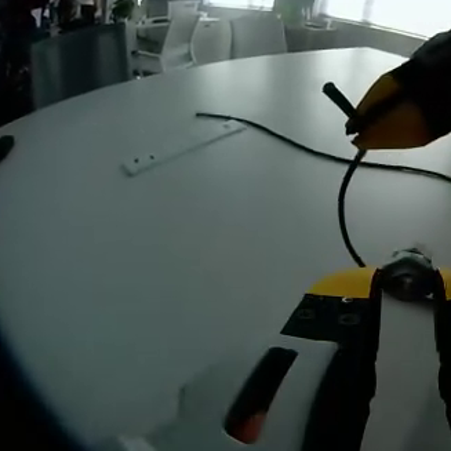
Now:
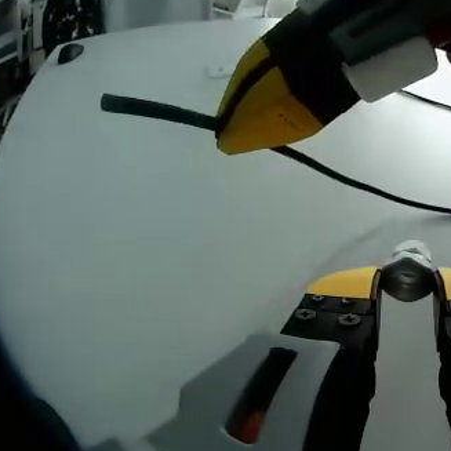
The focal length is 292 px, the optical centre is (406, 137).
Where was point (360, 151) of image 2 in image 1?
[279, 254]
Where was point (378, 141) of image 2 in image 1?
[296, 236]
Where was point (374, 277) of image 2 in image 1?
on the gripper
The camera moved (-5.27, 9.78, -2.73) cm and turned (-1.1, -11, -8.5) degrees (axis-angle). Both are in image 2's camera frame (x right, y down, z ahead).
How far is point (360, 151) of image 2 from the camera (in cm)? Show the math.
Same point in image 1: (279, 254)
Lens distortion: too large to triangulate
Estimated depth ≈ 35.9 cm
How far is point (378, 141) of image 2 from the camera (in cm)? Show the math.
Same point in image 1: (296, 236)
Lens distortion: too large to triangulate
Estimated depth ≈ 39.3 cm
